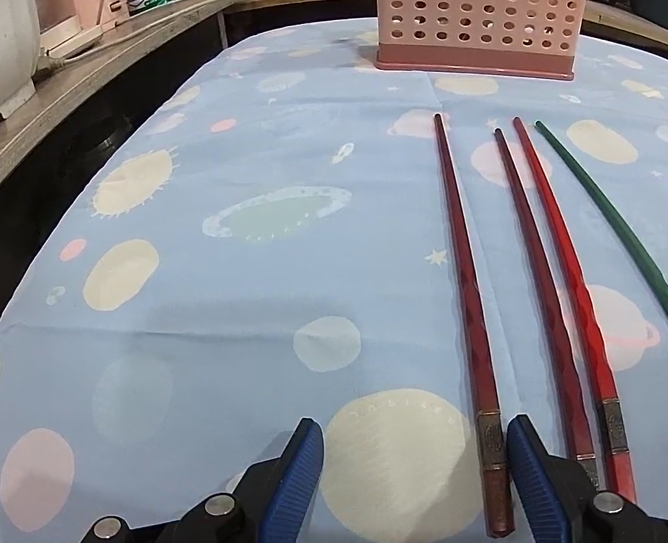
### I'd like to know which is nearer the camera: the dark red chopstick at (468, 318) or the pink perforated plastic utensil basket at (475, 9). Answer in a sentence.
The dark red chopstick is closer to the camera.

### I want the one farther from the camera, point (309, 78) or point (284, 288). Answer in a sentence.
Point (309, 78) lies farther out.

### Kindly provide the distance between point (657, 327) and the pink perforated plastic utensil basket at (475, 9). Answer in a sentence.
I'd say 289 mm.

